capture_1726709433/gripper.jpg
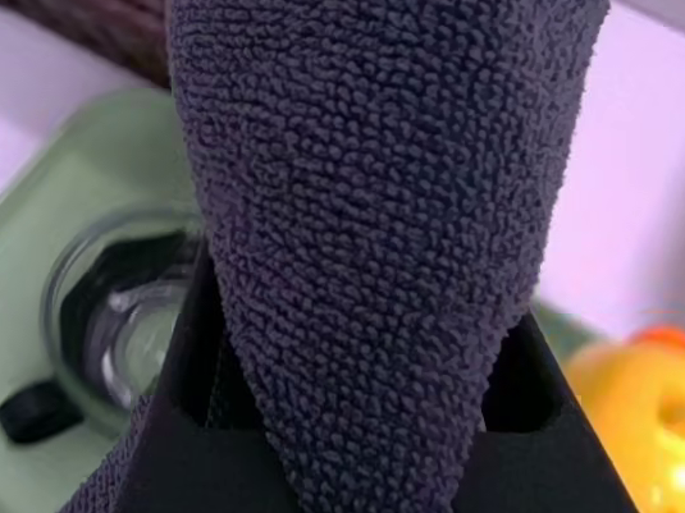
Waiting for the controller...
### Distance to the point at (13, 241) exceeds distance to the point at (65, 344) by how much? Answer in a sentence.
Seen from the camera, the point at (13, 241) lies further off than the point at (65, 344) by about 5.2 cm.

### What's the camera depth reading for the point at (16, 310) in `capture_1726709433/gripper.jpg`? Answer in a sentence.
The depth at the point at (16, 310) in `capture_1726709433/gripper.jpg` is 31.1 cm.

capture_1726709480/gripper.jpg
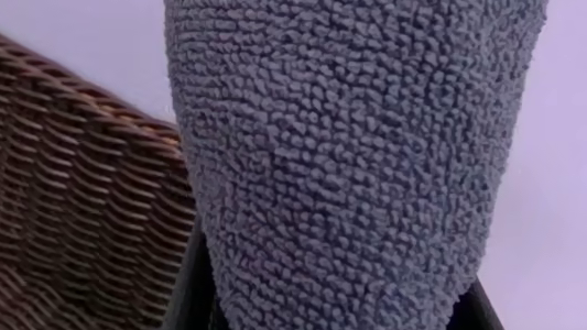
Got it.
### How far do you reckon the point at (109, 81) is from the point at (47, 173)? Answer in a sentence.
Measured point to point, the point at (109, 81) and the point at (47, 173) are 5.2 cm apart.

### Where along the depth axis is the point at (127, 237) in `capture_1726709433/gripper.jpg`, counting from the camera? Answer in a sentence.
The point at (127, 237) in `capture_1726709433/gripper.jpg` has a depth from the camera of 28.8 cm.

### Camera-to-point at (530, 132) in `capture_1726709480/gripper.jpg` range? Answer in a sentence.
The distance between the camera and the point at (530, 132) in `capture_1726709480/gripper.jpg` comes out to 25.3 cm.

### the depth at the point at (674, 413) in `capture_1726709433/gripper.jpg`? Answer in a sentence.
Looking through the camera, the point at (674, 413) in `capture_1726709433/gripper.jpg` is about 19.4 cm away.

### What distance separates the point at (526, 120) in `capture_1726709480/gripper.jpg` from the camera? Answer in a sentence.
The point at (526, 120) in `capture_1726709480/gripper.jpg` appears at a camera distance of 25.2 cm.

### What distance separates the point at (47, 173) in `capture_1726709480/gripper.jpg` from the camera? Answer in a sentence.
Seen from the camera, the point at (47, 173) in `capture_1726709480/gripper.jpg` lies at a depth of 32.8 cm.

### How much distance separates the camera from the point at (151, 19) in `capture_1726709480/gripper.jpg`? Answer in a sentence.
The image puts the point at (151, 19) in `capture_1726709480/gripper.jpg` at a depth of 30.0 cm.

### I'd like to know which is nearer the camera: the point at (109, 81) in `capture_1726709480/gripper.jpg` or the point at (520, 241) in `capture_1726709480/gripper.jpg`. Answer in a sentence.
Of the point at (520, 241) in `capture_1726709480/gripper.jpg` and the point at (109, 81) in `capture_1726709480/gripper.jpg`, the one nearer the lens is the point at (520, 241) in `capture_1726709480/gripper.jpg`.

